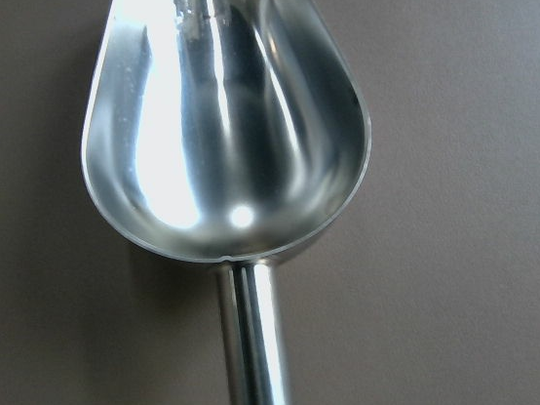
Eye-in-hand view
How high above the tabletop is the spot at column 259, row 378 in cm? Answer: 6 centimeters
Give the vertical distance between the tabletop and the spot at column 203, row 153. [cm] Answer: 2 centimeters
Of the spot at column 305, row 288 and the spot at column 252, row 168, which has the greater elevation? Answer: the spot at column 252, row 168
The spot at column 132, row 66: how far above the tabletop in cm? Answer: 3 centimeters
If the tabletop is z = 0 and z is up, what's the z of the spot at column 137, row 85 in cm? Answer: 3 centimeters
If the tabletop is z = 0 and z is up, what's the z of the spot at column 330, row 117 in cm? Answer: 4 centimeters
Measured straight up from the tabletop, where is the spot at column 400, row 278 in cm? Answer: 0 centimeters
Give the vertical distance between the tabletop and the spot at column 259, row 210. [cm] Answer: 3 centimeters
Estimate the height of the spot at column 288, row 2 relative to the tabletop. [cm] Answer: 3 centimeters
